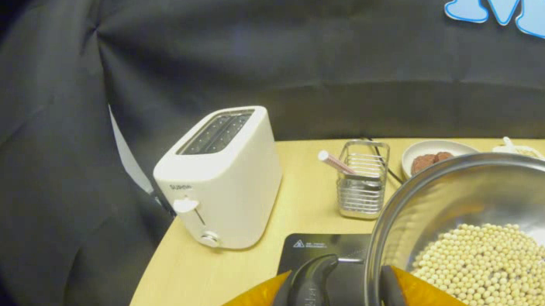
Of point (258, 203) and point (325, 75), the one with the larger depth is point (325, 75).
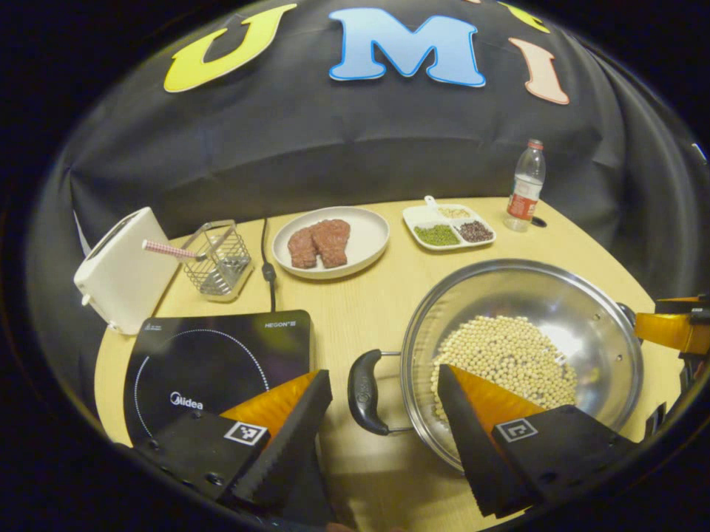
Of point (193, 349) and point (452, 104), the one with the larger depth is point (452, 104).
